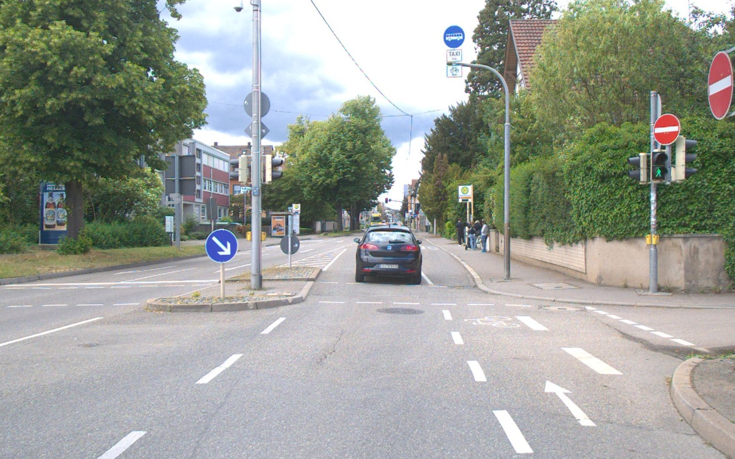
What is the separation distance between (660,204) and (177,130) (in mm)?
23950

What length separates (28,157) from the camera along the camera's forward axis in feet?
80.1

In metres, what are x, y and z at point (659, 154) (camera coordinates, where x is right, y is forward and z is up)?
(5.78, 13.54, 1.41)

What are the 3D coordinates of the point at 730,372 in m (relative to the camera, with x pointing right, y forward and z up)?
(3.51, 6.64, -1.32)

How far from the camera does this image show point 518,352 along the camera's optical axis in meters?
8.32

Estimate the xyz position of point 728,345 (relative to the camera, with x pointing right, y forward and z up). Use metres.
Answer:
(4.67, 8.86, -1.43)

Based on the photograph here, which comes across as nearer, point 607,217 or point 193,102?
point 607,217

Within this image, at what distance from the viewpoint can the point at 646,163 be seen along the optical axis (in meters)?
14.4

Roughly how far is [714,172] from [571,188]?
332 centimetres

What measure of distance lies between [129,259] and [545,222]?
56.1 ft

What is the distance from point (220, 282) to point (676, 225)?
11.3 meters

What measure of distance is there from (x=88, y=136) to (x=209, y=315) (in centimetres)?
1668

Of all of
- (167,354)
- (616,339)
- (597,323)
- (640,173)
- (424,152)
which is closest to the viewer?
(167,354)

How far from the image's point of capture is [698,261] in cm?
1435

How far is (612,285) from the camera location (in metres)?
15.7

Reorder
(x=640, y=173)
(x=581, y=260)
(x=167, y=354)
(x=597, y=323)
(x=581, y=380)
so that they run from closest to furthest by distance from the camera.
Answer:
1. (x=581, y=380)
2. (x=167, y=354)
3. (x=597, y=323)
4. (x=640, y=173)
5. (x=581, y=260)

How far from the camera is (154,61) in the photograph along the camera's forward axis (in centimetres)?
2763

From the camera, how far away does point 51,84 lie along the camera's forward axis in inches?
960

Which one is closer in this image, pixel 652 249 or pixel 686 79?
pixel 652 249

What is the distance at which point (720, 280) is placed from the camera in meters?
14.4

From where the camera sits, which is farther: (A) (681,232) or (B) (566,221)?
(B) (566,221)

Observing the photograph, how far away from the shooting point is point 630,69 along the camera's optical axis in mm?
18136

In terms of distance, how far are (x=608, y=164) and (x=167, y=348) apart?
34.2 ft
